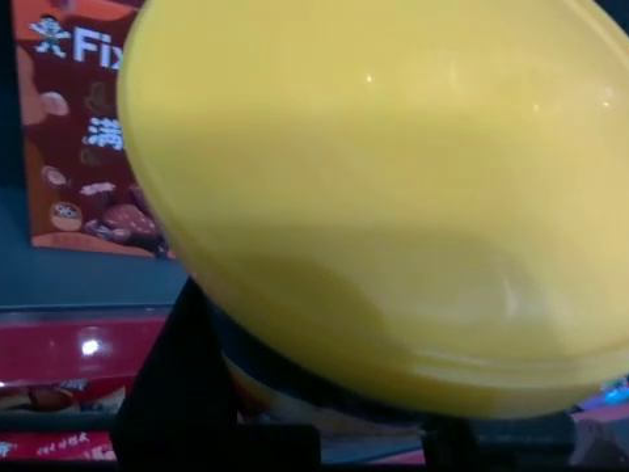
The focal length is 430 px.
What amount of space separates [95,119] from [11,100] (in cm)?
23.7

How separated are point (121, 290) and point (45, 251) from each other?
0.197 ft

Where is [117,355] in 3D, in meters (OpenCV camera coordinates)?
(-0.128, 0.078, 0.277)

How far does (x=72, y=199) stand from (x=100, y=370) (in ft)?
0.362

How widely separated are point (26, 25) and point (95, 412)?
0.528 m

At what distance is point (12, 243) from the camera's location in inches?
11.20

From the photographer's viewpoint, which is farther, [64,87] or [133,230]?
[133,230]

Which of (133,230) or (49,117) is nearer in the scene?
(49,117)

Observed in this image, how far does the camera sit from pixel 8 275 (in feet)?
0.873

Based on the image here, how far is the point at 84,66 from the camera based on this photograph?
219 millimetres

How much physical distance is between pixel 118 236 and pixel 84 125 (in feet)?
0.279

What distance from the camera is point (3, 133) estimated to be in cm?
36.2

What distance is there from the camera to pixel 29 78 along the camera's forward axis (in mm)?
216

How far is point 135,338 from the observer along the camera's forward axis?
281 mm

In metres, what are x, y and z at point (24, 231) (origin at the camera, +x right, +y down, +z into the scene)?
(-0.204, -0.003, 0.295)

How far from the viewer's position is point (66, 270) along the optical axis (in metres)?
0.283

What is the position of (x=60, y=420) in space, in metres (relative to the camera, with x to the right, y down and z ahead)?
(-0.328, 0.239, 0.546)

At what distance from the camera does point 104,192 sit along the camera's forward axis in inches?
10.61

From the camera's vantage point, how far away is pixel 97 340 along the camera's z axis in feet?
0.888

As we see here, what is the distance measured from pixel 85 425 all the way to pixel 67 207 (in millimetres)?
390
